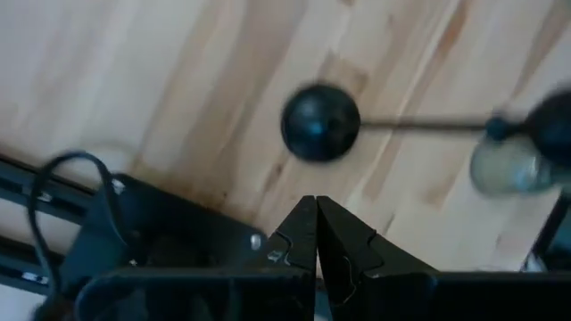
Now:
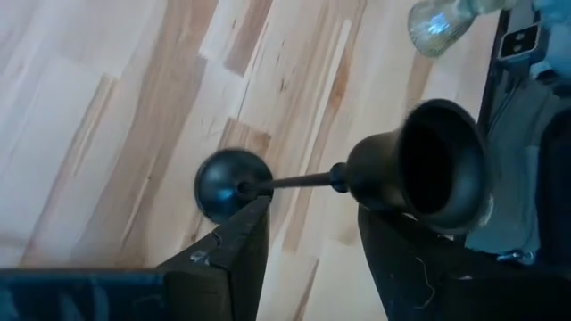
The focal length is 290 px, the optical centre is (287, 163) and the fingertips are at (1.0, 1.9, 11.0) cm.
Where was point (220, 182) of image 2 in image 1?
[311, 116]
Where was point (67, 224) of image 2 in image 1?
[168, 139]
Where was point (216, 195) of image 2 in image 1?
[305, 129]
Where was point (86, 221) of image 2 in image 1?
[184, 138]
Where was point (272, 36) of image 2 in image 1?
out of view
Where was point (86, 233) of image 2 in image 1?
[183, 148]
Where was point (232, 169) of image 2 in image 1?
[324, 105]
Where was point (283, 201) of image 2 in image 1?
[369, 147]
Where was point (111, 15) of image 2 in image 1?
out of view
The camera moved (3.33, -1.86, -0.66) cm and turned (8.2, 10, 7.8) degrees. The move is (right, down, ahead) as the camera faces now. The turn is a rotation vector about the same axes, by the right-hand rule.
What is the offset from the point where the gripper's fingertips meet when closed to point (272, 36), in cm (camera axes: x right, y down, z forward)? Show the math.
Match in image 1: out of view, so can't triangulate
Depth by eye ~ 28.1 cm
Right of the camera ~ -1.4 cm
Down from the camera ~ -12.5 cm
Offset = (right, down, depth) - fingertips = (-1.4, -12.5, 28.1) - (1.0, 1.9, 11.0) = (-2.4, -14.4, 17.1) cm
Would closing now pinch that exact spot? no
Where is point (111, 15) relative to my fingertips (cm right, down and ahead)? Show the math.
Match in image 1: out of view, so can't triangulate
Depth by eye ~ 22.5 cm
Right of the camera ~ -13.9 cm
Down from the camera ~ -11.7 cm
Offset = (right, down, depth) - fingertips = (-13.9, -11.7, 22.5) - (1.0, 1.9, 11.0) = (-14.9, -13.6, 11.5) cm
Would closing now pinch that exact spot? no
